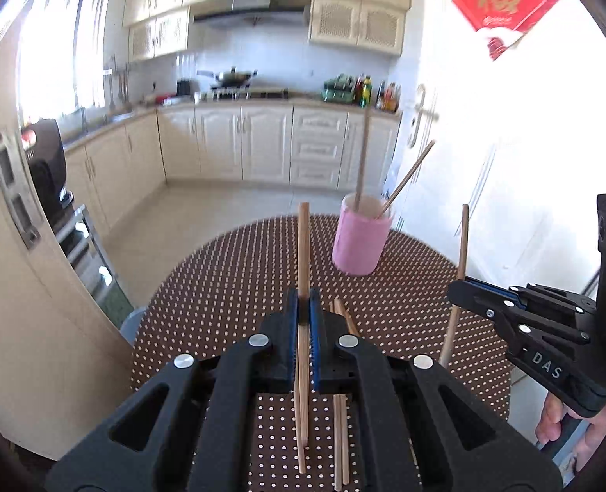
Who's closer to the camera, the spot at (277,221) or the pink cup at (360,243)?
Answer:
The pink cup at (360,243), I think.
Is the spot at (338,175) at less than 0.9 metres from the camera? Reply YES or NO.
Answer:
NO
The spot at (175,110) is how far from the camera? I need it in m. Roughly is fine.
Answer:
It's roughly 1.5 metres from the lens.
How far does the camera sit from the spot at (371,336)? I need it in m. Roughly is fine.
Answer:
Roughly 0.3 metres.
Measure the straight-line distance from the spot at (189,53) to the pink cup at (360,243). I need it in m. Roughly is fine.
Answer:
Roughly 2.4 metres in a straight line.
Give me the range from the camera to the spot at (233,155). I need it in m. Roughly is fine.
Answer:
That's 1.8 metres.
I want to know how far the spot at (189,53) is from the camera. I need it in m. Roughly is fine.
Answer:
Roughly 1.5 metres from the viewpoint.
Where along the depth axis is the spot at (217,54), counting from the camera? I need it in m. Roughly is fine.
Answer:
About 1.6 metres.
